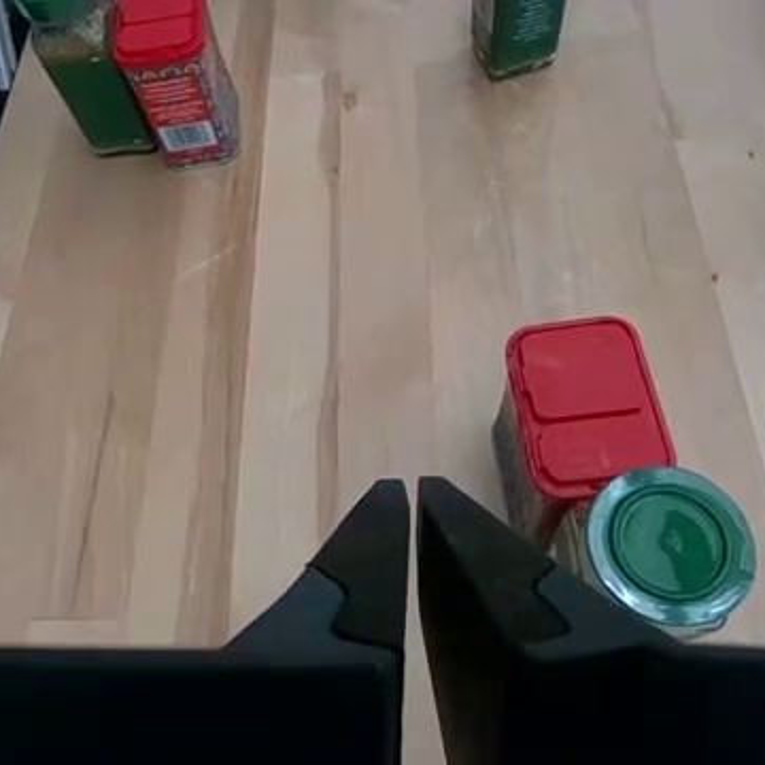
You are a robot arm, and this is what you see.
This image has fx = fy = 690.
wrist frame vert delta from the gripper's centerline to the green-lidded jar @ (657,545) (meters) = down 0.052
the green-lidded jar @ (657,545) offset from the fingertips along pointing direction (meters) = 0.066
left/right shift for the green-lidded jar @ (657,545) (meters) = right 0.077
